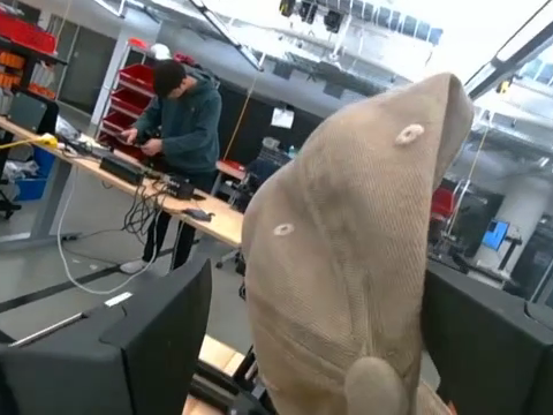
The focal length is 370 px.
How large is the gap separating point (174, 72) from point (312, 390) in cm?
251.9

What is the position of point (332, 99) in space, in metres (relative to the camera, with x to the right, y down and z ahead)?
(0.762, -1.473, 5.109)

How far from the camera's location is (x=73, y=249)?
9.428 feet

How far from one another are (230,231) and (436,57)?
3.44 metres

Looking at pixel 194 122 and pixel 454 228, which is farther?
pixel 454 228

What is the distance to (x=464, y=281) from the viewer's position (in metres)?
0.09

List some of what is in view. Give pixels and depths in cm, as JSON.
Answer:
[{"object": "person", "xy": [177, 137], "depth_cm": 250.1}]

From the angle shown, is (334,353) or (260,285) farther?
(260,285)

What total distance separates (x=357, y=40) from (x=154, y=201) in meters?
3.50

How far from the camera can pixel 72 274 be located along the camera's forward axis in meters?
2.54

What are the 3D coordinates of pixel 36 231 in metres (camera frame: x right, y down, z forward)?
(-1.796, 0.177, 2.772)

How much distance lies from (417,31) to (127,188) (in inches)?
134.29

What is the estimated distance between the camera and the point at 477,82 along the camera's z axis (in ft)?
10.42

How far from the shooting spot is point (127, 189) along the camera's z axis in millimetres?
2108

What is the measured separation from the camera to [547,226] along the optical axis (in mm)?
4203

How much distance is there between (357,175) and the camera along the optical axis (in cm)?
10.5

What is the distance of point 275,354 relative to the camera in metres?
0.12

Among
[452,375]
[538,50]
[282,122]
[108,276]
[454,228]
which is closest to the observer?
[452,375]
